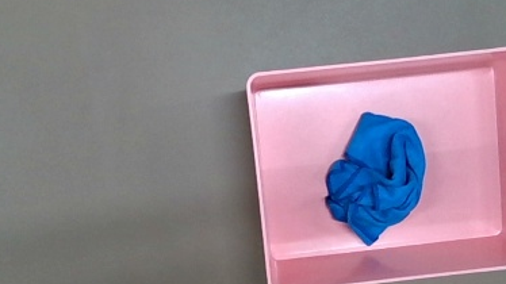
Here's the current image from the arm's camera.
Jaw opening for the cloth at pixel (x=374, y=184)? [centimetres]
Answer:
Approximately 9.9 centimetres.
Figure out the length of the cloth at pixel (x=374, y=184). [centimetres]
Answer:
Somewhere around 14.0 centimetres.
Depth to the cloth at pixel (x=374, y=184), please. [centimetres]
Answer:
61.8 centimetres from the camera.
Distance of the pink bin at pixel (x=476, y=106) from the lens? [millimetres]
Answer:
651 millimetres, roughly.
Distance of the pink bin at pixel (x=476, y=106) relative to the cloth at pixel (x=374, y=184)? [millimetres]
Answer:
Roughly 171 millimetres in a straight line.
